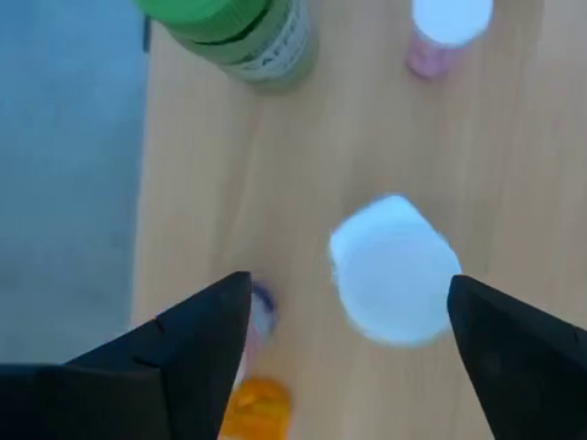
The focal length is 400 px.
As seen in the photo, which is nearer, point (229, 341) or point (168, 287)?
point (229, 341)

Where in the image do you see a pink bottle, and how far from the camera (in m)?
[444,29], 0.135 m

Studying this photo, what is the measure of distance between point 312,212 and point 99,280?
1.288m

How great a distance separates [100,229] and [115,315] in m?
0.287

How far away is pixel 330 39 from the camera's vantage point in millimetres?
205

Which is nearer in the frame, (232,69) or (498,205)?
(232,69)

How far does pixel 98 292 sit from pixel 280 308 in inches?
50.31

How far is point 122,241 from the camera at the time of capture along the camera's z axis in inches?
50.57

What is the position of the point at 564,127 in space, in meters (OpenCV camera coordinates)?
(0.224, -0.076, 0.314)

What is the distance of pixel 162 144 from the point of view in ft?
0.758

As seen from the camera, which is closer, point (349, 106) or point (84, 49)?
point (349, 106)

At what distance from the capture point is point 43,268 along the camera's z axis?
1.358m

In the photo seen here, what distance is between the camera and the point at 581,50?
0.306 metres

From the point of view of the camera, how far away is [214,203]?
0.748 feet

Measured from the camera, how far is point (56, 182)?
1310 millimetres

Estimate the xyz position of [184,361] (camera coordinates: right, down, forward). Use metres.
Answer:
(-0.018, 0.023, 0.066)

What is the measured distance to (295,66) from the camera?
0.616 ft

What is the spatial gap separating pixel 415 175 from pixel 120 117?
122.4 centimetres
